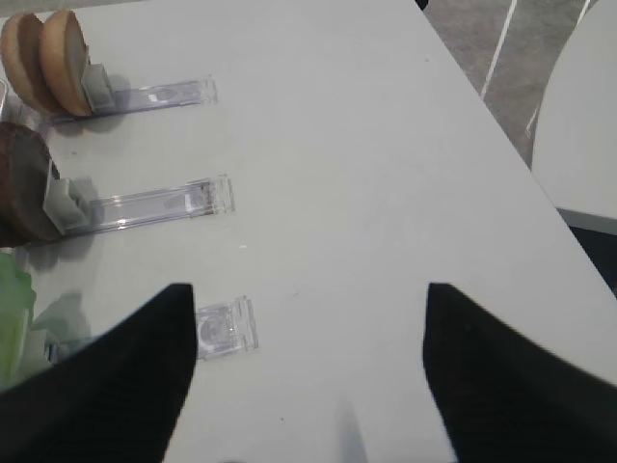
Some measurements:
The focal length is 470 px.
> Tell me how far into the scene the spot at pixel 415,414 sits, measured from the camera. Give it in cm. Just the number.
28.4
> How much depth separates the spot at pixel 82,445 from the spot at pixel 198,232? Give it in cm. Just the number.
28.7
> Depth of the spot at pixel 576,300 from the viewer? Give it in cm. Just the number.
33.3
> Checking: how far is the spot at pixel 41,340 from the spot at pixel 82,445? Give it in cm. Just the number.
22.8
